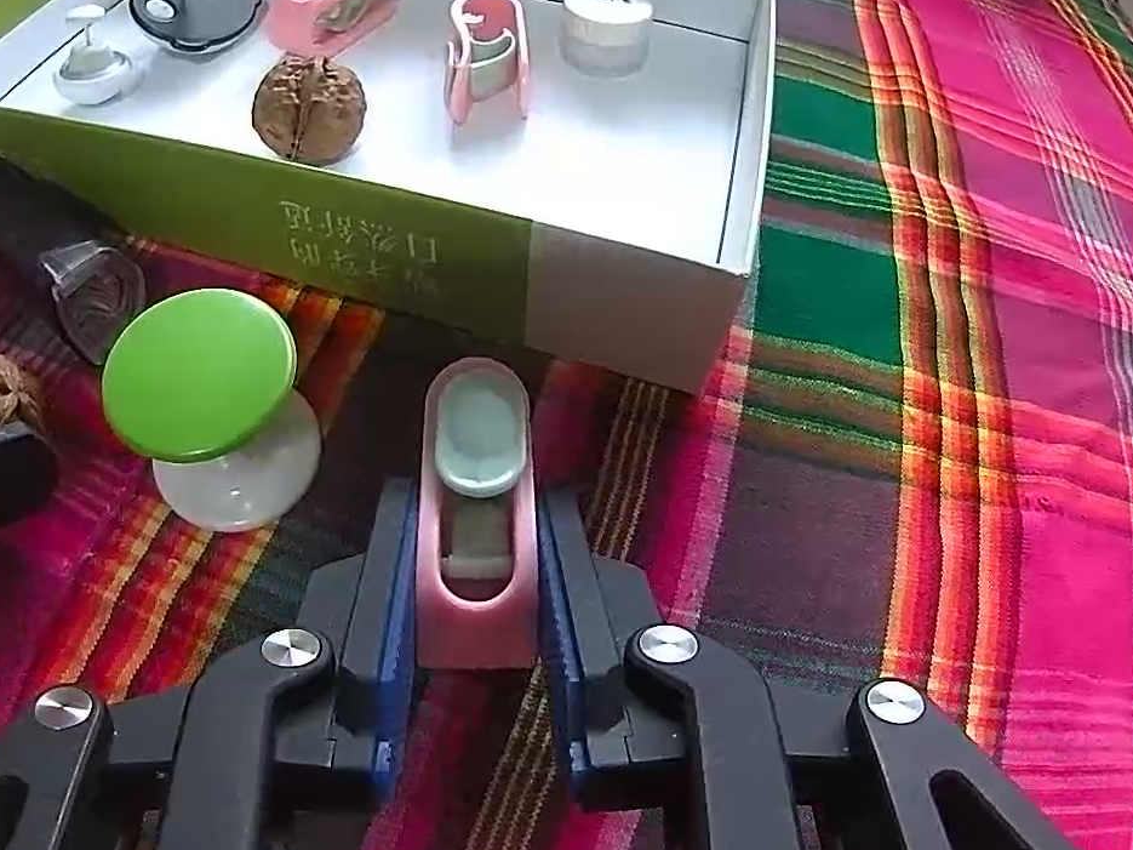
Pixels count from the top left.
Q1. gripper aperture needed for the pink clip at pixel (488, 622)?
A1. 0.7 inches

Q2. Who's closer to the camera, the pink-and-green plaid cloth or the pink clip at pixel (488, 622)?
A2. The pink clip

